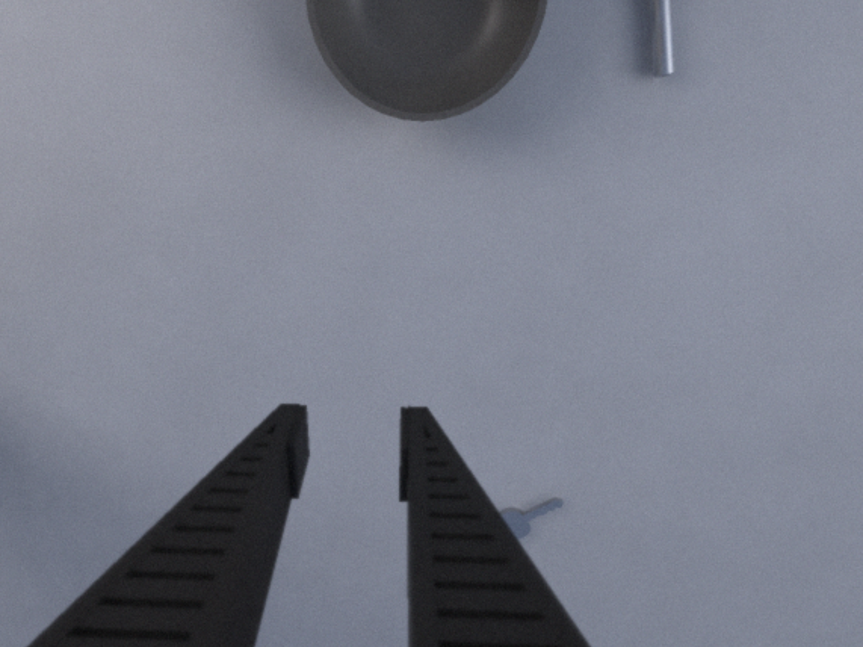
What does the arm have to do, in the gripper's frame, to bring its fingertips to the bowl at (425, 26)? right: 0.019 metres / up: 0.095 metres / forward: 0.155 metres
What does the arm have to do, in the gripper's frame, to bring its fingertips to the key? right: 0.084 metres / down: 0.162 metres / forward: 0.150 metres
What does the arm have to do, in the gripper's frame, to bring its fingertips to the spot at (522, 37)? right: 0.056 metres / up: 0.089 metres / forward: 0.137 metres
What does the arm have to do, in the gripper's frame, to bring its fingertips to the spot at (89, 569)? left: 0.192 metres / down: 0.223 metres / forward: 0.159 metres
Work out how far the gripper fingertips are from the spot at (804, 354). ~0.268 metres
